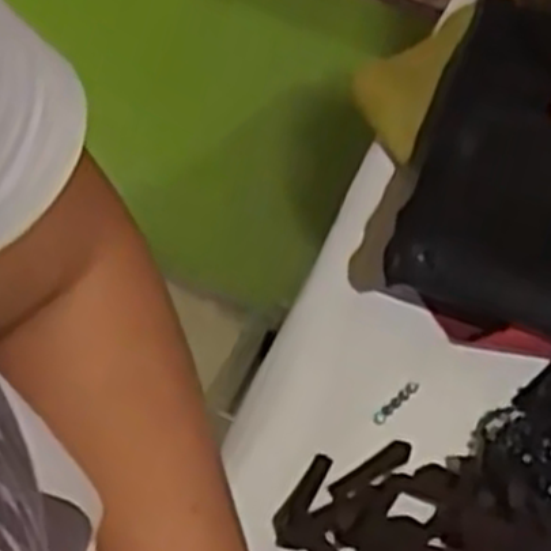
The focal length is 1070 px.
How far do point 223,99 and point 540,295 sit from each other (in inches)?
22.03

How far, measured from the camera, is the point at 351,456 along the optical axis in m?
0.49

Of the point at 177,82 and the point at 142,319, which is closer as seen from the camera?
the point at 142,319

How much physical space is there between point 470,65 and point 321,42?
1.081 ft

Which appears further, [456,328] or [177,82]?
[177,82]

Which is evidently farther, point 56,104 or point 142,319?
point 142,319

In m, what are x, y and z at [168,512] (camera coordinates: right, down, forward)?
(-0.038, 0.084, 0.380)

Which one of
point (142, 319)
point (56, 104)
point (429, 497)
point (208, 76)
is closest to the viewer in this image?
point (56, 104)

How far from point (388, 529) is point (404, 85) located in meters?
0.23

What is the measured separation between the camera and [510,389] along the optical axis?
1.681 feet

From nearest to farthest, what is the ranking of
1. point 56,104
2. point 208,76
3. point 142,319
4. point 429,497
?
point 56,104 → point 142,319 → point 429,497 → point 208,76

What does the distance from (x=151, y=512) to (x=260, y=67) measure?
24.30 inches

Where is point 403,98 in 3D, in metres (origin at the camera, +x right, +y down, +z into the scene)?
(0.068, -0.093, 0.561)

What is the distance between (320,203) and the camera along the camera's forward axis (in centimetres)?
101.5

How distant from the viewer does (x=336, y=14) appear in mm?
844

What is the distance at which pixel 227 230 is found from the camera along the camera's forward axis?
3.591ft

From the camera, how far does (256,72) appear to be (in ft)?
3.08

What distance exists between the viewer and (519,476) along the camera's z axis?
0.46 meters

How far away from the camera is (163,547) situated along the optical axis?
378mm

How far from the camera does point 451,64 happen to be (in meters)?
0.56

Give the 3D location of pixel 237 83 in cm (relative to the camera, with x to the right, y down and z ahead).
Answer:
(-3.4, -17.4, 96.2)

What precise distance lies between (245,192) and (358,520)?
60.8cm

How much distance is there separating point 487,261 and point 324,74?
1.454 feet
